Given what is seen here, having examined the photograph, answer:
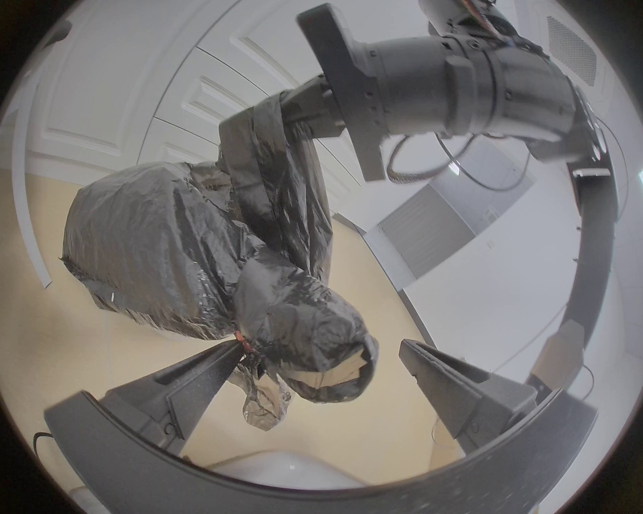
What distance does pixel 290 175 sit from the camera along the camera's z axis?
103 mm

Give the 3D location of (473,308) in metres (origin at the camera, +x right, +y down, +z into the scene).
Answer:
(1.673, 0.556, 1.473)

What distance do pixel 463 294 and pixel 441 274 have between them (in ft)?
1.176

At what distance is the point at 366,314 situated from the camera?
1.089m

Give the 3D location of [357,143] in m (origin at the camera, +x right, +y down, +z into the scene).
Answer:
(0.021, -0.065, 0.086)

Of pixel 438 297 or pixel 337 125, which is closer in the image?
pixel 337 125

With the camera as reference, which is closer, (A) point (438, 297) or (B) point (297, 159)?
(B) point (297, 159)

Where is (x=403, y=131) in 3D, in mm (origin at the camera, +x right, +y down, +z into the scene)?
(45, -69, 76)

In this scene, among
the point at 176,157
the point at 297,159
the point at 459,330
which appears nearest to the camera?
the point at 297,159

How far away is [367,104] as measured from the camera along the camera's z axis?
0.066 meters

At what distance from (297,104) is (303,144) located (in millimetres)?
26

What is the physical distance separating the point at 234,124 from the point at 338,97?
76 mm

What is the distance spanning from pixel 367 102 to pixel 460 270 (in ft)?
7.519

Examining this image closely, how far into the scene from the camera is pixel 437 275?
1.854 metres

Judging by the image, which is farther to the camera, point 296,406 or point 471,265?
point 471,265

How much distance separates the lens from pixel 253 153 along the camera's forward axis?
0.329 feet

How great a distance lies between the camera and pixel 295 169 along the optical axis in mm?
105

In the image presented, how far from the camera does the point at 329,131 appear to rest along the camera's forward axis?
95mm

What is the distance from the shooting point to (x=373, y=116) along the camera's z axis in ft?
0.233

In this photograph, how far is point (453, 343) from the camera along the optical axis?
153.2cm

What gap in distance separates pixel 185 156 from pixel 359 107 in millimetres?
518

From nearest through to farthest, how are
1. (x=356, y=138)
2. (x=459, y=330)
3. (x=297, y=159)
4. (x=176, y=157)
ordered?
(x=356, y=138) < (x=297, y=159) < (x=176, y=157) < (x=459, y=330)

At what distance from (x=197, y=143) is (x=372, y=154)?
0.494 metres
